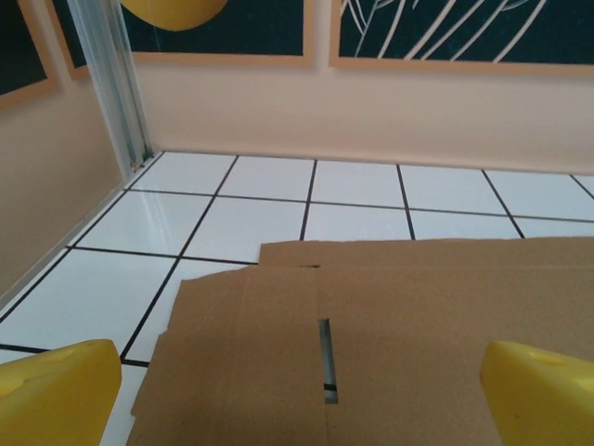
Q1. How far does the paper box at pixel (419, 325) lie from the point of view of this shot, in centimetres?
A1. Somewhere near 25.2 cm.

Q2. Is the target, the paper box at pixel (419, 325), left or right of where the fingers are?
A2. Right.

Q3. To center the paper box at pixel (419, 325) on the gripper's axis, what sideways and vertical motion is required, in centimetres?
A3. Go 8.3 cm to the right and 10.2 cm down.

